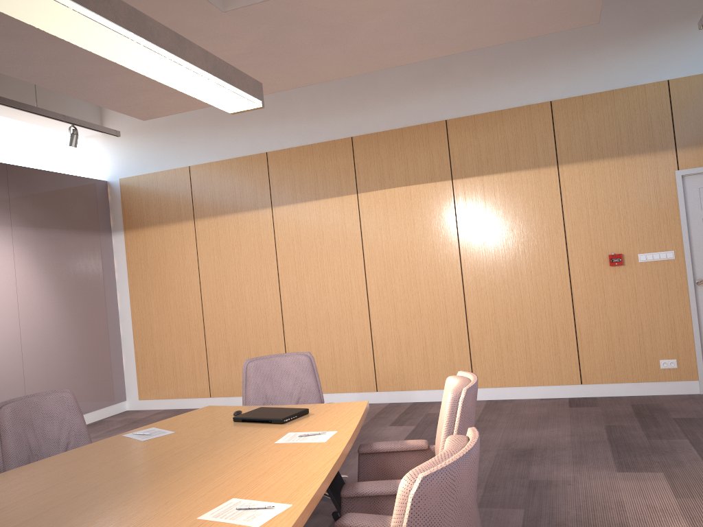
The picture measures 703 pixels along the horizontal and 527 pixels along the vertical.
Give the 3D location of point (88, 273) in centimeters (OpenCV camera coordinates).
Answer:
(-328, 12, 758)

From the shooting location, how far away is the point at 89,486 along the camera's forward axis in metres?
2.23

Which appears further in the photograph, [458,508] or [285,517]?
[285,517]

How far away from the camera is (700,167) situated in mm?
5808

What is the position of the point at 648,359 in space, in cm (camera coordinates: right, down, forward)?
(291, 94, 596)

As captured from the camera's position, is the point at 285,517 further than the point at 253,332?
No

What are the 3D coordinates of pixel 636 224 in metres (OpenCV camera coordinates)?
(2.80, -0.38, 5.99)

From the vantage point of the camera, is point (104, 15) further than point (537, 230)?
No

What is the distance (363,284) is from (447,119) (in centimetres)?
204

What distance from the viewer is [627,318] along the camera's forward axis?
6022mm

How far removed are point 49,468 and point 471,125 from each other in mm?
5259

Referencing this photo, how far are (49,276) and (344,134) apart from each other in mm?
3774

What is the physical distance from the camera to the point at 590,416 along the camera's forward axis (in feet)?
17.7

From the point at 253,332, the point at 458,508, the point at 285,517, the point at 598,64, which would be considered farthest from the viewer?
the point at 253,332

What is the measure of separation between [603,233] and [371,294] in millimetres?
2519

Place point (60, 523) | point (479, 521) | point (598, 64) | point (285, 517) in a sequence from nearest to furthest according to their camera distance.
point (285, 517)
point (60, 523)
point (479, 521)
point (598, 64)

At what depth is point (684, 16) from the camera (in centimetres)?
585

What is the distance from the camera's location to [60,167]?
7759 mm

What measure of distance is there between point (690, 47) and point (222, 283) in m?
5.63

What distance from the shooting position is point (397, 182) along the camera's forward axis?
6777 millimetres

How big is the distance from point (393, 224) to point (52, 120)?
4307 millimetres

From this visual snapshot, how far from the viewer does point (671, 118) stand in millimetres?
5886

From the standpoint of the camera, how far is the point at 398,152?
6.77 m
